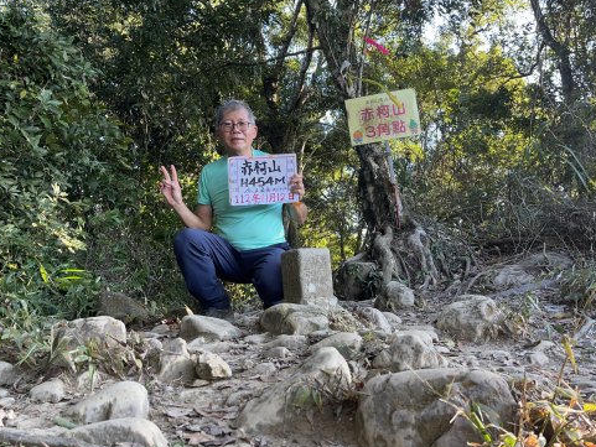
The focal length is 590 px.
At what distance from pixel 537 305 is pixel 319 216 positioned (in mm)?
5156

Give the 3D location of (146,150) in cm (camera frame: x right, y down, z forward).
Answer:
(-148, -72, 574)

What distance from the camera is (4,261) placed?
329 cm

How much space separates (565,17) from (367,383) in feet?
23.4

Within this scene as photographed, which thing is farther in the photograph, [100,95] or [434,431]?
[100,95]

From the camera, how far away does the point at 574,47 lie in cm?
731

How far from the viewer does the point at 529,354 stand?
2.52 metres

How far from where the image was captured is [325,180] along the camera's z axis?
28.4 feet

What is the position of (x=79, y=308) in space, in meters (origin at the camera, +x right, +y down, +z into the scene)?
(-1.35, 0.53, 3.63)

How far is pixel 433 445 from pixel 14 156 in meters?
2.92

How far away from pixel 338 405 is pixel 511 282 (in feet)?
8.70

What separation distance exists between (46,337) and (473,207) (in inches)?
159

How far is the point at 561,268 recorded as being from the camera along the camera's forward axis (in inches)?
165

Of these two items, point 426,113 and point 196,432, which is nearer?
point 196,432

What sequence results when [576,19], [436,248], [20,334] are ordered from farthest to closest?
[576,19] → [436,248] → [20,334]

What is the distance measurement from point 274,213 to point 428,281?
1453 millimetres

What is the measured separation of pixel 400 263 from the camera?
178 inches

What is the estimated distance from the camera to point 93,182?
4047mm

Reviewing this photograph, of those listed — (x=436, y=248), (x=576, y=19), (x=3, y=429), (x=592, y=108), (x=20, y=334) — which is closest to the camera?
(x=3, y=429)

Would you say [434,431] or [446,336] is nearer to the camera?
[434,431]

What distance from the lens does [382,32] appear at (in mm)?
6718

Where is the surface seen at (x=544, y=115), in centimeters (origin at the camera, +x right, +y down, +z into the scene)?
(304, -133, 735)

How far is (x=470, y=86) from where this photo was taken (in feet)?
27.9
